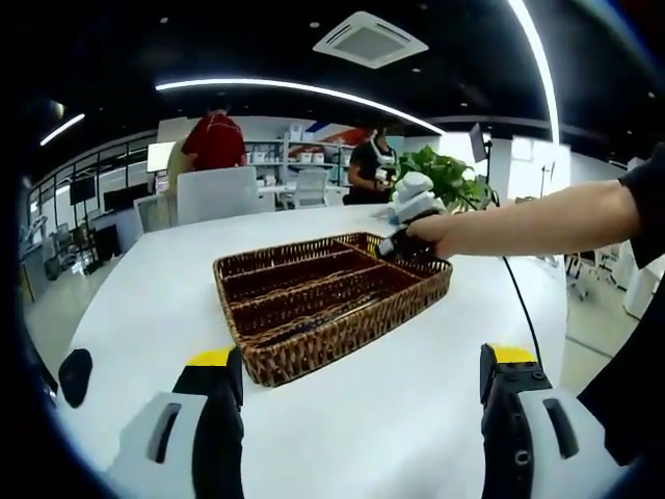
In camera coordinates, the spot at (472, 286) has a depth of 39.0 cm.
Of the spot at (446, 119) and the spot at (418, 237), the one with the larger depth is the spot at (446, 119).
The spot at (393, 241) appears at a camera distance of 36.8 cm.
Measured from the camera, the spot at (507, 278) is 42.8 cm away.
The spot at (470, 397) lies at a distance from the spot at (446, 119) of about 516.0 cm.
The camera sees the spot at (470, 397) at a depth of 16.4 cm.
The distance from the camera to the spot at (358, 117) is 413.1 cm.
